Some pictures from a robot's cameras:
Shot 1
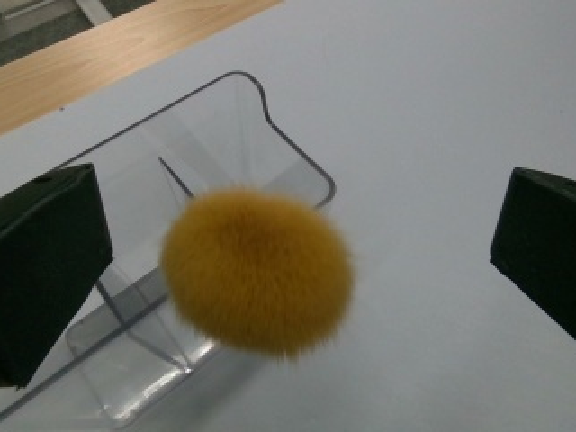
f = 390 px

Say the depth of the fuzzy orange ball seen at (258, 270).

6.1 centimetres

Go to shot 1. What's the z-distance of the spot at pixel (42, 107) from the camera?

29.9 centimetres

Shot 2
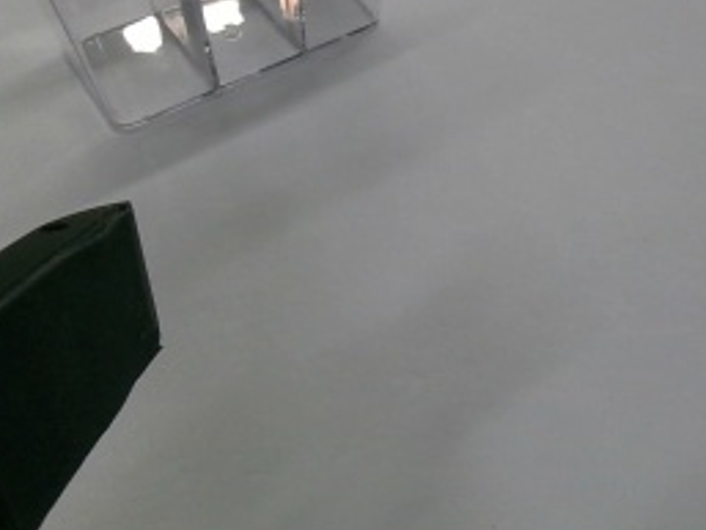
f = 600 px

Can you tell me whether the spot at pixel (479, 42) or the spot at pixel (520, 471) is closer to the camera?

the spot at pixel (520, 471)

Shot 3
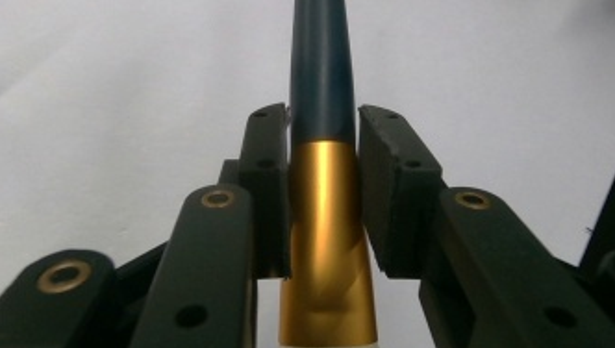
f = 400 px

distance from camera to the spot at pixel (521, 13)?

26.9 centimetres

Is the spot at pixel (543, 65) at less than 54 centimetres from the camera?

yes

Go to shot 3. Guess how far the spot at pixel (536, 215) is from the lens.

21.2 centimetres

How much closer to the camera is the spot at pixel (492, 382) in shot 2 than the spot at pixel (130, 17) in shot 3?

3.3 centimetres

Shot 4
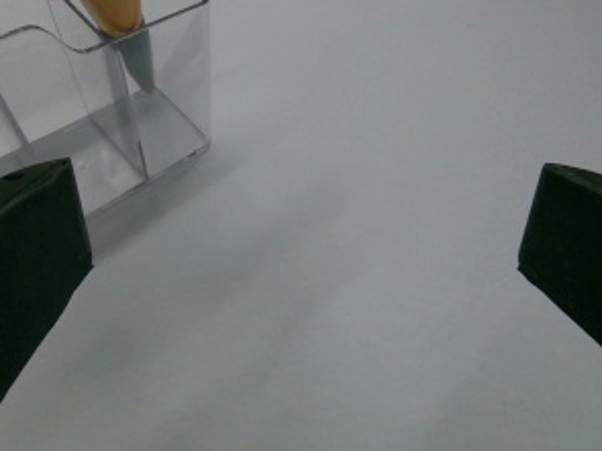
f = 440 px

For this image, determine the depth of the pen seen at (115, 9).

13.7 centimetres

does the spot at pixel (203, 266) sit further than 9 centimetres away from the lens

yes

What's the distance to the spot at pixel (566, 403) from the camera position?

19.7 centimetres

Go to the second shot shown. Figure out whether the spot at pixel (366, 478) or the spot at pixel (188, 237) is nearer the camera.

the spot at pixel (366, 478)

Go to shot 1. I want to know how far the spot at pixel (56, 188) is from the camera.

7.1 centimetres

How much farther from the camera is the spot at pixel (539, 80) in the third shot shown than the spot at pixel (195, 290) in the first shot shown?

18.6 centimetres

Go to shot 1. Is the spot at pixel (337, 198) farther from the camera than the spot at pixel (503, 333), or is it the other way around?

the spot at pixel (337, 198)

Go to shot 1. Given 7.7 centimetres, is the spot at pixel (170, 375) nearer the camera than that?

no

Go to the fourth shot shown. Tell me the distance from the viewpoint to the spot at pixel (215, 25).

29.0 centimetres

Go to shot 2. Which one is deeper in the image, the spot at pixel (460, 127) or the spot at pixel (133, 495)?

the spot at pixel (460, 127)

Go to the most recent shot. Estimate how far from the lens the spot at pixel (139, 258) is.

20.1 centimetres

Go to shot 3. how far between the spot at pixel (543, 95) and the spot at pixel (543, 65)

2.3 centimetres

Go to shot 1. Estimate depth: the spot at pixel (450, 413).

18.7 centimetres

